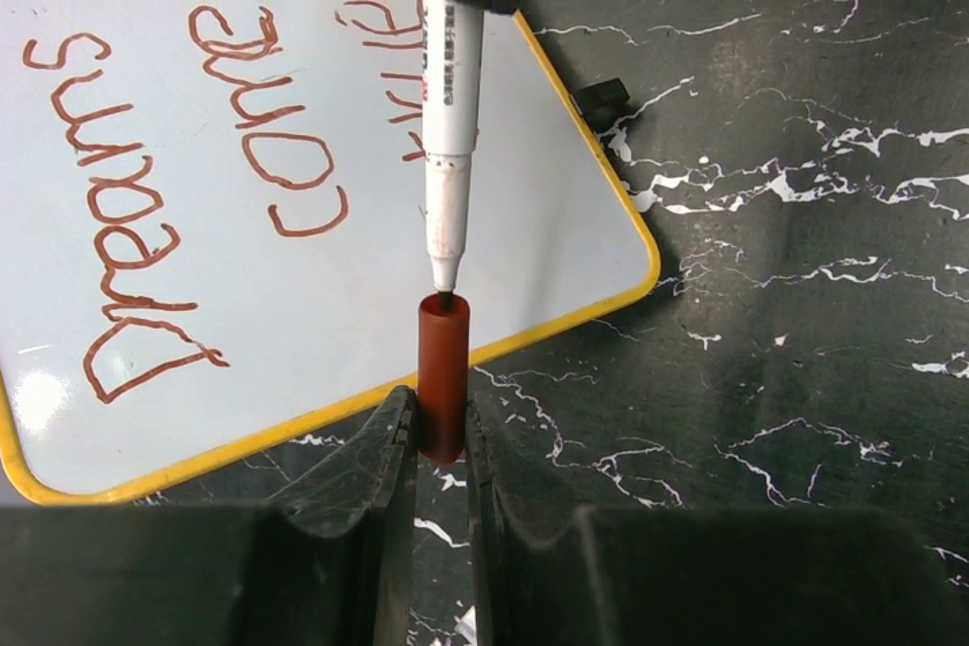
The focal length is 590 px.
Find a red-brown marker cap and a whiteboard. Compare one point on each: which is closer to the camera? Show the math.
Red-brown marker cap: at (442, 327), depth: about 11.9 cm
Whiteboard: at (172, 161), depth: about 23.4 cm
Comparison: 11.9 < 23.4
Closer: red-brown marker cap
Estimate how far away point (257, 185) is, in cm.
24.0
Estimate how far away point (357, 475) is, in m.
0.088
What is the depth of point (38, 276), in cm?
20.5
